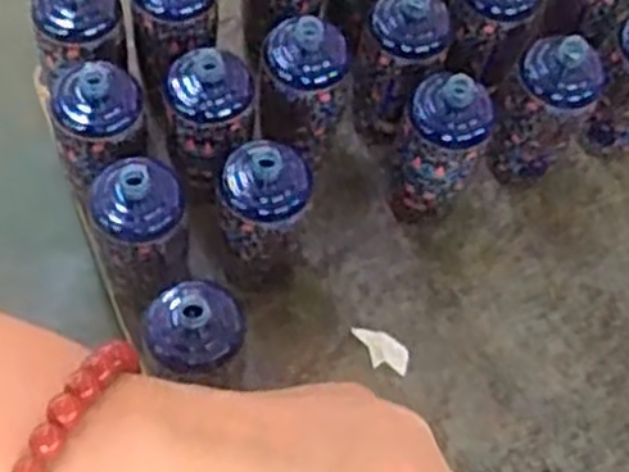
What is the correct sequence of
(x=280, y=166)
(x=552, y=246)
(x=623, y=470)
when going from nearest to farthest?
(x=280, y=166) < (x=623, y=470) < (x=552, y=246)

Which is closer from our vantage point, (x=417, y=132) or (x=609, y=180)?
(x=417, y=132)

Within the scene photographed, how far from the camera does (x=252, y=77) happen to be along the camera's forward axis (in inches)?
35.89

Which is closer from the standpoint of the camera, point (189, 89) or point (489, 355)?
point (189, 89)

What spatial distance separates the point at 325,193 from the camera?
101.4cm

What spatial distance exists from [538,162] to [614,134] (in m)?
0.09

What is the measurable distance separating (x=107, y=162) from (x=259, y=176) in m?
0.14

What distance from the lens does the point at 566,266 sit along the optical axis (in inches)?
40.27

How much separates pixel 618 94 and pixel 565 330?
0.24 metres

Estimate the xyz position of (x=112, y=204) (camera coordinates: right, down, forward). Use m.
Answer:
(-0.170, -0.026, 0.836)

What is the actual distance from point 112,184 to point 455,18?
38.2 centimetres

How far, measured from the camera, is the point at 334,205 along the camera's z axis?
1.01 meters

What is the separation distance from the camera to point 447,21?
3.239ft

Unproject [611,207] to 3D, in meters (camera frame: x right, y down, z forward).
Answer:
(0.314, -0.030, 1.061)

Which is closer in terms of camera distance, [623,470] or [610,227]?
[623,470]

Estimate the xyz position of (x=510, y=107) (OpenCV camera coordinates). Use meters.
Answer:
(0.188, -0.124, 0.965)

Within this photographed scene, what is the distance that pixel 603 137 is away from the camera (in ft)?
3.40

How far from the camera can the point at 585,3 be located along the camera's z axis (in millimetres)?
1023

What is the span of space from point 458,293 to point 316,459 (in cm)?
78.7

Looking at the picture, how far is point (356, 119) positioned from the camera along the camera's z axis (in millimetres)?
1056

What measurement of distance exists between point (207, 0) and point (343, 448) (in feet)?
2.52

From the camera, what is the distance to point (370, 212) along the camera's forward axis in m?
1.02

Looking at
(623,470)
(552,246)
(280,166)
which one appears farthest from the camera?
(552,246)
